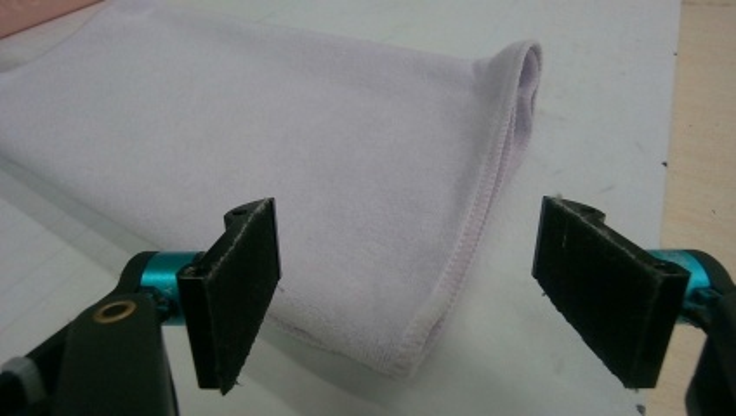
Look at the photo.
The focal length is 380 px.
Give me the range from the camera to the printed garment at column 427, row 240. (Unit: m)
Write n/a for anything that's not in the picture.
n/a

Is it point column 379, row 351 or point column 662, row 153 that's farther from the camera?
Point column 662, row 153.

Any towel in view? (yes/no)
Yes.

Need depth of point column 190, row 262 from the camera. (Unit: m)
Around 0.076 m.

